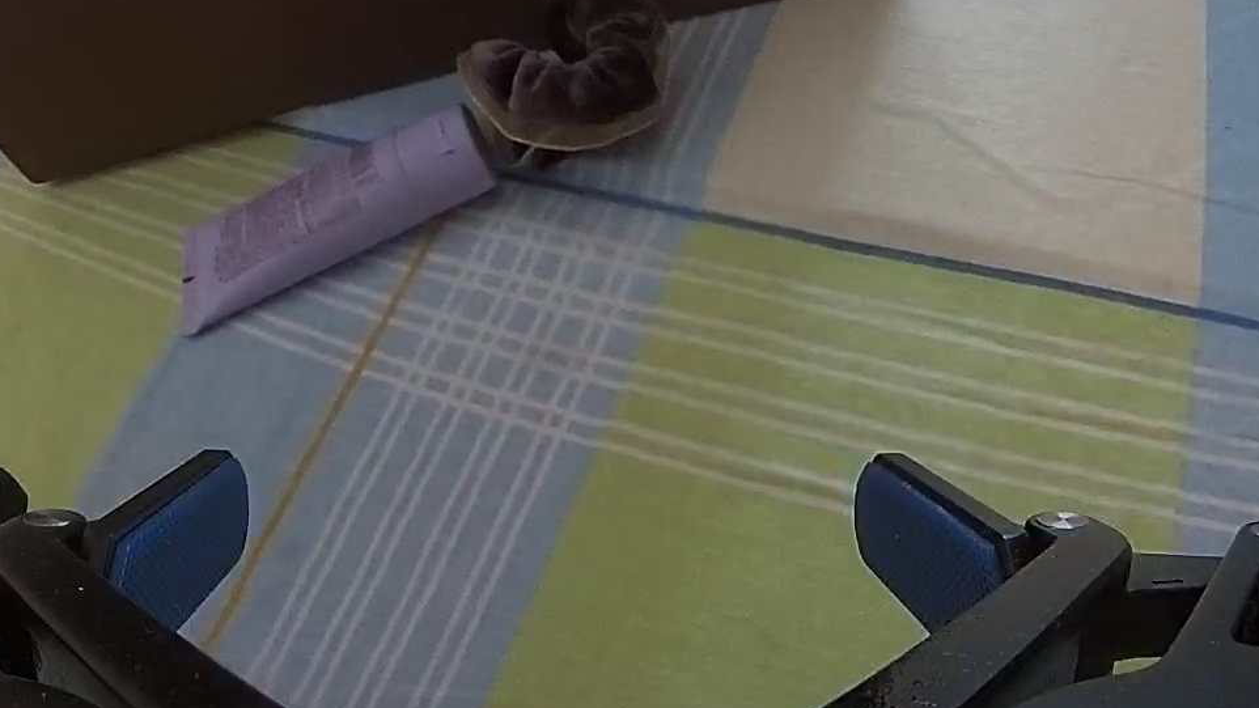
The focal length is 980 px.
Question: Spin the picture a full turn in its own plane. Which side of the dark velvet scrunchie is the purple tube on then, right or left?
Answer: Left

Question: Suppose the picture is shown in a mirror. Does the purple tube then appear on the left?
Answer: No

